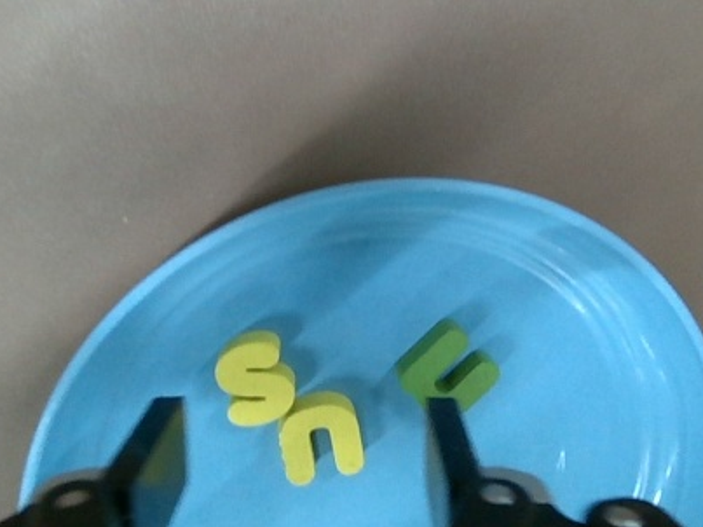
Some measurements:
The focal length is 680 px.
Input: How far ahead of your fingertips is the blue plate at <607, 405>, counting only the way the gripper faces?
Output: 39 mm.
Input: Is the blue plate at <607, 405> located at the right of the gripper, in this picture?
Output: Yes.
